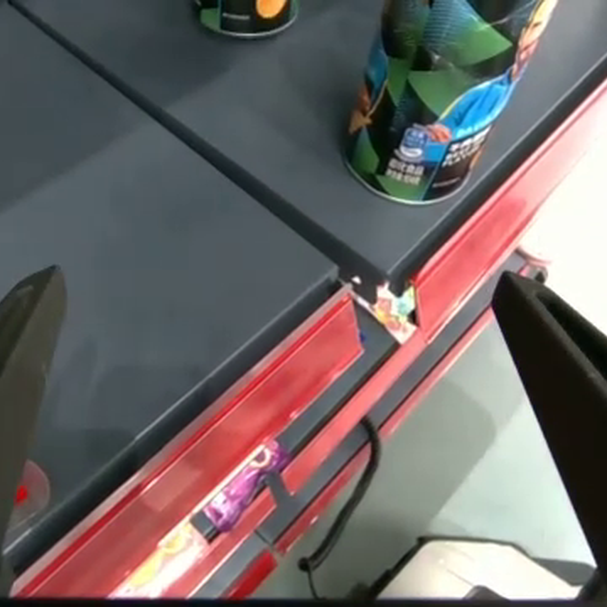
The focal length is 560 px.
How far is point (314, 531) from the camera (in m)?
1.018
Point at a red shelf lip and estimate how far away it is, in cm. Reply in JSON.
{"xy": [105, 547], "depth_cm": 20.2}
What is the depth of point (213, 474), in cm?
23.2
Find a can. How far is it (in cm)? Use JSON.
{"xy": [454, 44], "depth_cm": 21.0}
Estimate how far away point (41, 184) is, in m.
0.277
